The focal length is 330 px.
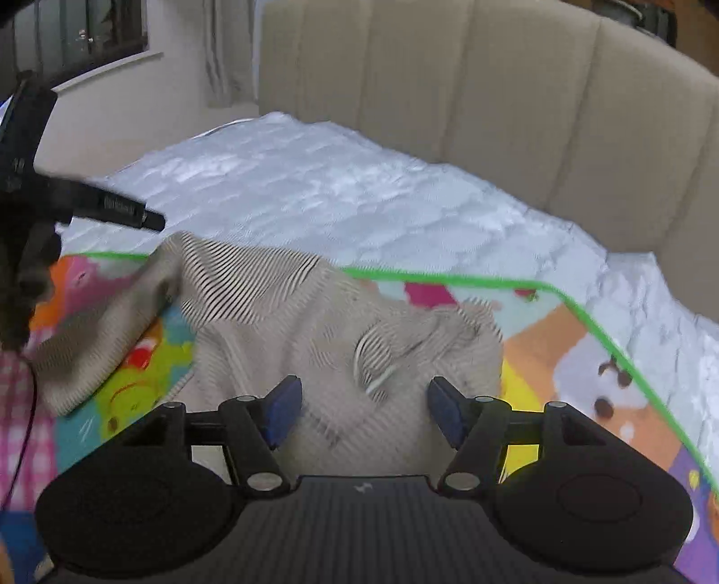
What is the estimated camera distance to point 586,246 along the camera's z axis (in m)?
0.370

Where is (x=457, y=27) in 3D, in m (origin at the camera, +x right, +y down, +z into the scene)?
(0.138, -0.419, 0.355)

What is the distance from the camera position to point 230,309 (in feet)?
0.706

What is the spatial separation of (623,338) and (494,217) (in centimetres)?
22.3

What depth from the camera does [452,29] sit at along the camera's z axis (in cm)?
36.2

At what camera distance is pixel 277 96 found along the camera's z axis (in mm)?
670

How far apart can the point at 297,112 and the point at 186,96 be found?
1014 mm

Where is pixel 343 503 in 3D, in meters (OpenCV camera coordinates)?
(-0.004, 0.034, 0.052)

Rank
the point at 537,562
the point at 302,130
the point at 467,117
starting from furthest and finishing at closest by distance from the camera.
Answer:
the point at 302,130
the point at 467,117
the point at 537,562

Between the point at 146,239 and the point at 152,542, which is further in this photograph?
the point at 146,239

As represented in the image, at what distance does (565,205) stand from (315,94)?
0.530m

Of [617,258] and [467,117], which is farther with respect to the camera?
[467,117]

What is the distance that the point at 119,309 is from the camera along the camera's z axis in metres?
0.227

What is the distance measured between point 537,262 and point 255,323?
0.304 metres

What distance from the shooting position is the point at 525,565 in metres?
0.034

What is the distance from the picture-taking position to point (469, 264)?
331 millimetres

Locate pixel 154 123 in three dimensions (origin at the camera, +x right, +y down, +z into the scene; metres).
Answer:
(-0.954, -0.836, 1.129)

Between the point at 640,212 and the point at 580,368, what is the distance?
273 mm

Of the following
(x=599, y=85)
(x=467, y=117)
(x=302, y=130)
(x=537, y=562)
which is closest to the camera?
(x=537, y=562)

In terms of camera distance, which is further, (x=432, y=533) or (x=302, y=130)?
(x=302, y=130)

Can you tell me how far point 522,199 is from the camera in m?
0.444

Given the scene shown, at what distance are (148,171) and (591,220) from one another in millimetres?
727

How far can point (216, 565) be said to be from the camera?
0.113 ft
